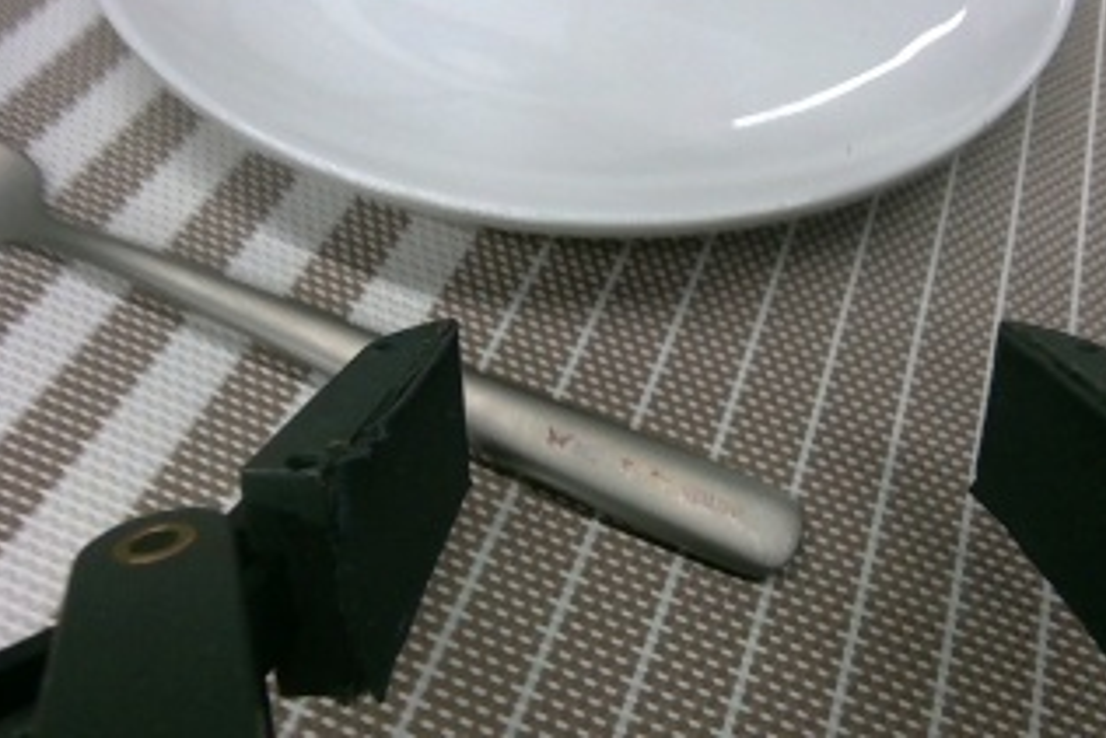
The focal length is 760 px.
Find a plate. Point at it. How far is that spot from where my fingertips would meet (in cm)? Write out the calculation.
Where the fingertips would meet: pixel (719, 361), depth ≈ 11.2 cm
Plate: pixel (561, 64), depth ≈ 14.5 cm
Ahead = object depth - fingertip depth = 14.5 - 11.2 = 3.3 cm
Right of the fingertips ≈ -2.7 cm
Down from the fingertips ≈ -5.5 cm
Straight-line distance = √(ahead² + right² + down²) = √(3.3² + (-2.7)² + (-5.5)²) = 7.0 cm
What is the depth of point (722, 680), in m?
0.10
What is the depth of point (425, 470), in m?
0.08
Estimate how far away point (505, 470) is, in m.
0.11
